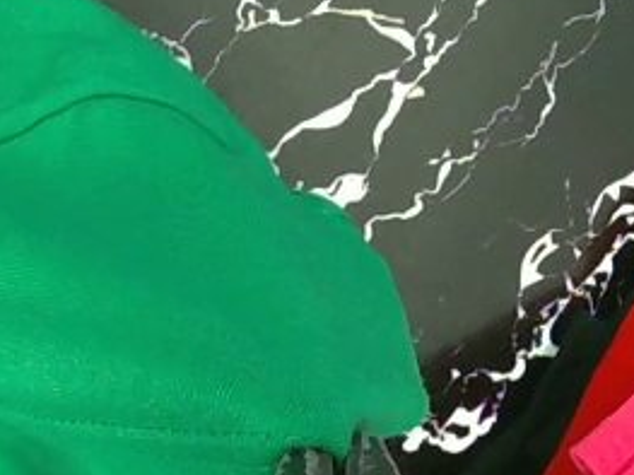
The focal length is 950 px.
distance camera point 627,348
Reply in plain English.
Seen from the camera, point 627,348 lies at a depth of 36.4 centimetres.
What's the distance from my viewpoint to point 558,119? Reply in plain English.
From the lens, point 558,119 is about 39.3 centimetres away.
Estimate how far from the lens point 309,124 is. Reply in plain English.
Along the camera's viewing axis, point 309,124 is 35.9 centimetres out.
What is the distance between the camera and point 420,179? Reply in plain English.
Along the camera's viewing axis, point 420,179 is 37.2 centimetres out.
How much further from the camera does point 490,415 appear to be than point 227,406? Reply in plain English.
Behind point 227,406, at a greater camera distance, sits point 490,415, by 21.5 centimetres.
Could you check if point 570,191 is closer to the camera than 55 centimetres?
yes
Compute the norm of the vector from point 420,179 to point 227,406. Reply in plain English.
The vector from point 420,179 to point 227,406 has a length of 22.2 centimetres.
